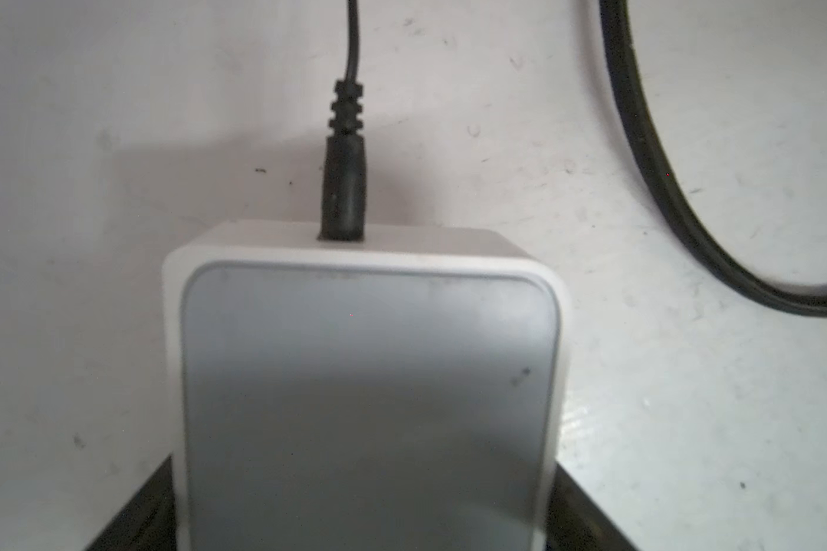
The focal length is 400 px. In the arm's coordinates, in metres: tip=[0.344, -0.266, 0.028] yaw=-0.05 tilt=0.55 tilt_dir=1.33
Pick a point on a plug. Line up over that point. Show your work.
Plug: pixel (344, 189)
Going straight down, the gripper lands at: (351, 451)
Gap right in the image: about -0.004 m
Gap up in the image: about 0.054 m
Image right, in the arm's axes = (cos(yaw), sin(yaw)) = (cos(-0.05), sin(-0.05)) = (0.999, -0.050)
Image up, in the arm's axes = (-sin(yaw), cos(yaw)) = (0.050, 0.999)
Move = gap right * image right + gap up * image up = -0.004 * (0.999, -0.050) + 0.054 * (0.050, 0.999) = (-0.001, 0.054) m
Target = tip + move = (0.344, -0.266) + (-0.001, 0.054) = (0.343, -0.212) m
Length of the move = sqrt((-0.001)^2 + 0.054^2) = 0.054 m
Lined up to begin with (within 0.02 m)? 0.054 >= 0.02, so no
